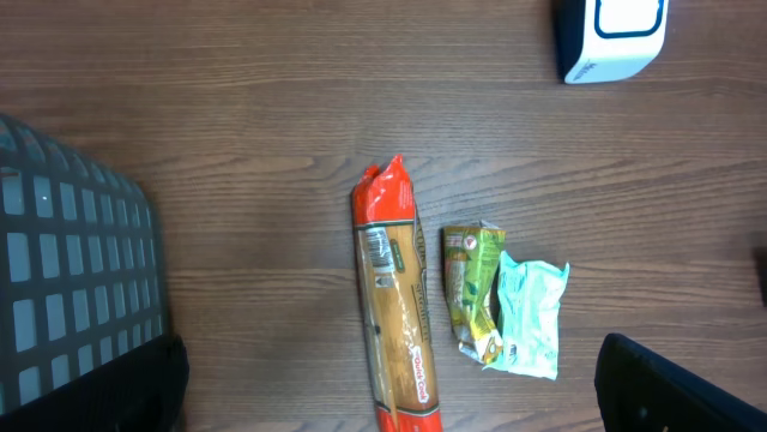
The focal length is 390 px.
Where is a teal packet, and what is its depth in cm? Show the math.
Pixel: (531, 281)
Edges: (521, 373), (535, 262)
Size in the image = sqrt((535 - 521)^2 + (373 - 262)^2) = 112 px
Real size: about 11.7 cm
Distance from the camera = focal length * real size / size in the image = 390 * 11.7 / 112 = 40.7 cm
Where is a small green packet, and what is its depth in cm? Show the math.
Pixel: (472, 241)
Edges: (474, 226), (474, 359)
Size in the image = 359 - 226 = 133 px
Real size: about 13.1 cm
Distance from the camera = focal length * real size / size in the image = 390 * 13.1 / 133 = 38.4 cm
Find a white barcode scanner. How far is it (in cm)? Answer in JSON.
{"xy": [611, 30], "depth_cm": 39.5}
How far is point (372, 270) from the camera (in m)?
0.381
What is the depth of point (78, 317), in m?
0.242
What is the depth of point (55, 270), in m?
0.226
